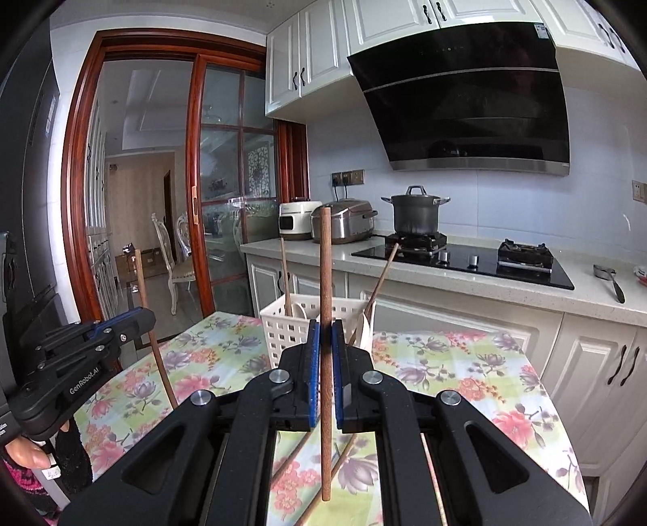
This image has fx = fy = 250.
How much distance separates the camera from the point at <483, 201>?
98.6 cm or so.

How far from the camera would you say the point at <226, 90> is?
That's 128.3 cm.

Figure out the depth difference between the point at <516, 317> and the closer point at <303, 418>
Approximately 45.0 cm.

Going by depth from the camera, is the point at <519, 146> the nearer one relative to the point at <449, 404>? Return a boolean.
False

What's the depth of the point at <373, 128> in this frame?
Close to 129.2 cm.

